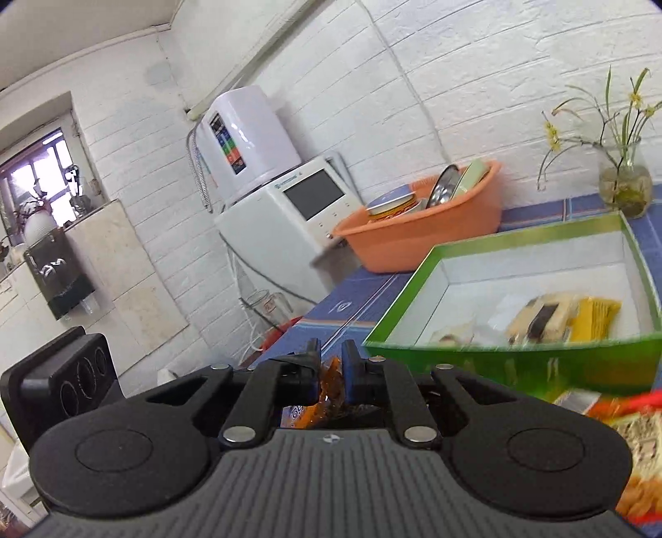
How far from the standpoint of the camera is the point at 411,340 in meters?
0.360

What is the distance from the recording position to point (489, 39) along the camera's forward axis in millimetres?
408

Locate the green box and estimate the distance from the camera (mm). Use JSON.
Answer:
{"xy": [517, 351], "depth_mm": 189}

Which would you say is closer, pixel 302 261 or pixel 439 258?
pixel 439 258

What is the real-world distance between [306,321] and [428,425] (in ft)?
1.766

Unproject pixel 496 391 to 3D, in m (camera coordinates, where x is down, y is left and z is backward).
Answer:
(0.033, -0.044, -0.069)

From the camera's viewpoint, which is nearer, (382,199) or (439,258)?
(439,258)

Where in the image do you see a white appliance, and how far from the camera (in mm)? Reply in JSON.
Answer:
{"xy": [289, 215], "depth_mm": 722}

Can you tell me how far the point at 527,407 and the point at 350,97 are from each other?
78.8 centimetres

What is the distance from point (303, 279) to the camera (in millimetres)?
838

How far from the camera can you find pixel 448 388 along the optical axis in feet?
0.240

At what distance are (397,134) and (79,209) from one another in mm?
1041

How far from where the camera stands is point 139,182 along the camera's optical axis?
907 millimetres

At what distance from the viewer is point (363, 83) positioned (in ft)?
2.122

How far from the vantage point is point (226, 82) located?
0.850m

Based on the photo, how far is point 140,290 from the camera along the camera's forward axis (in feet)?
2.940

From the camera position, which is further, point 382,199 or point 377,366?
point 382,199

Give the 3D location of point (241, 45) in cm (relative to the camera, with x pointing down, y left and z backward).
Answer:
(-72.9, 29.9, -78.1)

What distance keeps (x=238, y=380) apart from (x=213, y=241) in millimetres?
1083
